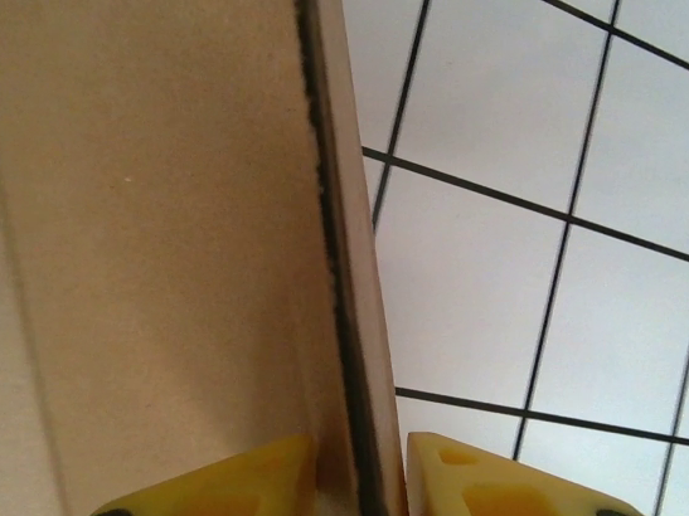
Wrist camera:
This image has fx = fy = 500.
Query: I'm trying to figure out how much farther back the spot at pixel (x=532, y=171) is than the spot at pixel (x=295, y=458). Any idea?
Result: 6.5 in
Query: If I'm looking through this camera, how far away is the white tiled table at (x=553, y=286)?
Result: 9.7 in
Query: Checking: how far is the spot at pixel (x=561, y=200) from the white tiled table at (x=553, y=286)?
Result: 1.7 in
Query: what depth is the spot at pixel (x=506, y=408) at
Result: 9.4 in
Query: how far between the spot at pixel (x=506, y=408) and the spot at pixel (x=597, y=241)
Result: 3.8 in
Query: What depth does the camera see the spot at pixel (x=561, y=200) at?
Result: 9.7 in
